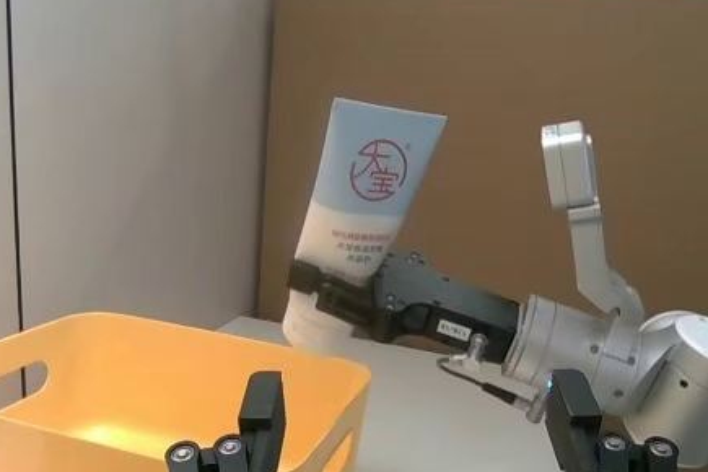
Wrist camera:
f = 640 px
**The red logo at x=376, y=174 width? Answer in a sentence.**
It measures about 33 mm.

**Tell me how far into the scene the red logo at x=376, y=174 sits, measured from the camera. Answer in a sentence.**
It's about 377 mm away.

